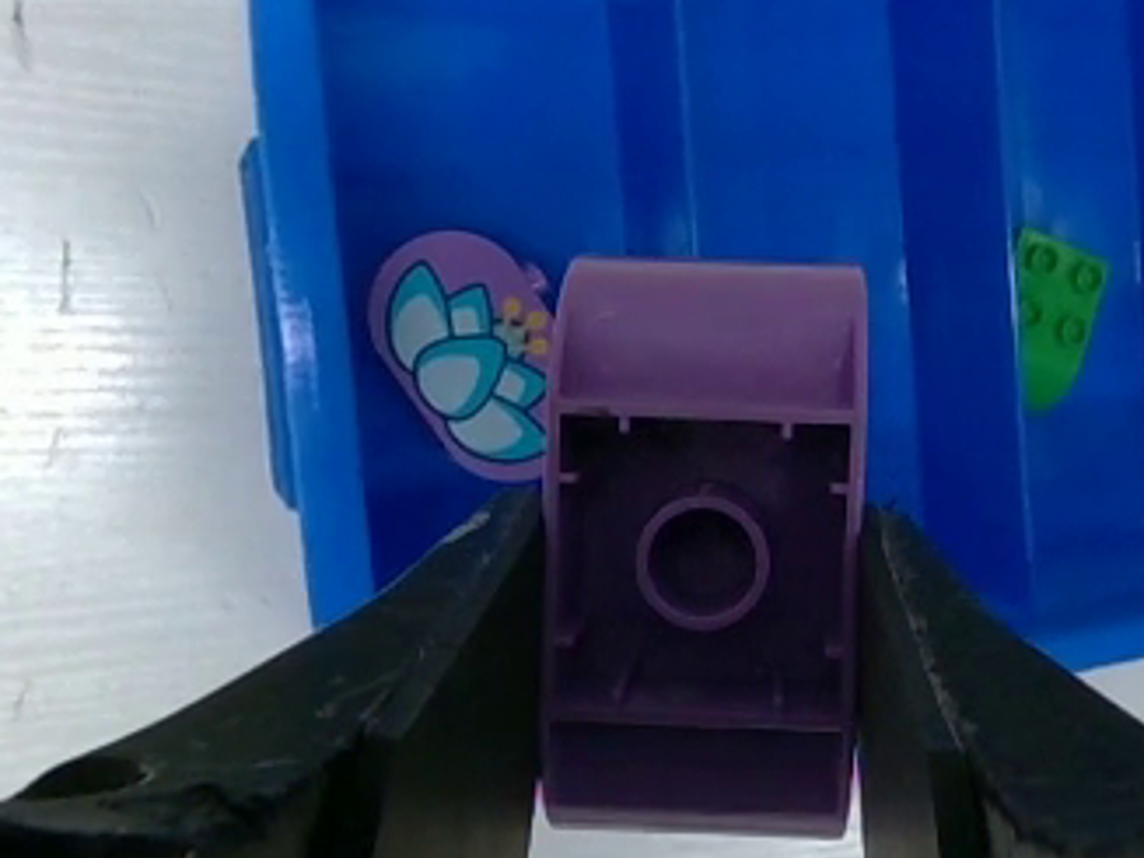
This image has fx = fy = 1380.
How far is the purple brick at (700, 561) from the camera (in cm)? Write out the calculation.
Real size ≈ 5.8 cm
Opposite edges: (691, 825), (712, 265)
Size in the image = sqrt((712 - 691)^2 + (825 - 265)^2) = 560 px
Distance = focal length * real size / size in the image = 1380 * 5.8 / 560 = 14.3 cm
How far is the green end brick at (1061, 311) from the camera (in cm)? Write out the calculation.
Real size ≈ 4.4 cm
Opposite edges: (1061, 243), (1061, 397)
Size in the image = 397 - 243 = 154 px
Distance = focal length * real size / size in the image = 1380 * 4.4 / 154 = 39.4 cm
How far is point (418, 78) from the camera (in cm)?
34.3
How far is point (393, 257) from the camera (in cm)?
31.3
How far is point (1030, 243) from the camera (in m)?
0.386
